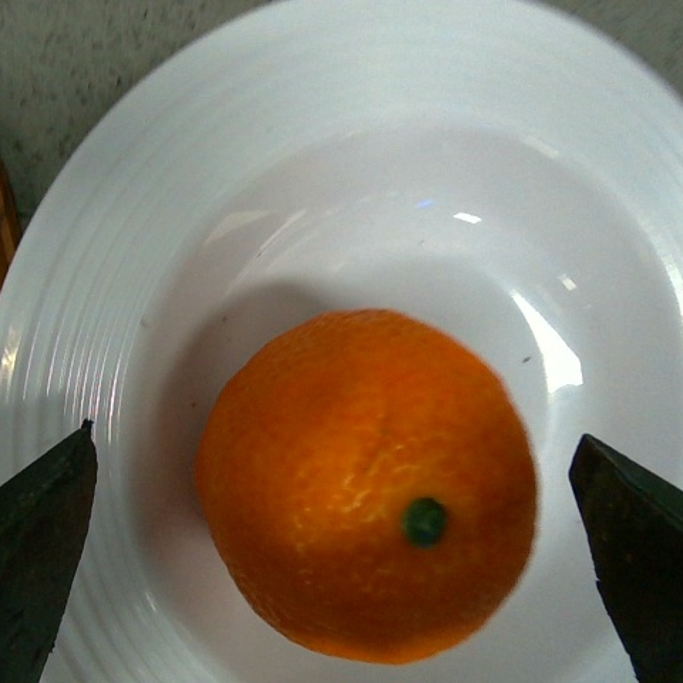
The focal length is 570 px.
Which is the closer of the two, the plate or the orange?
the orange

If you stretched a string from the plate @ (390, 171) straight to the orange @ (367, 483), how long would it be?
9.0 centimeters

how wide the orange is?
6.1 centimeters

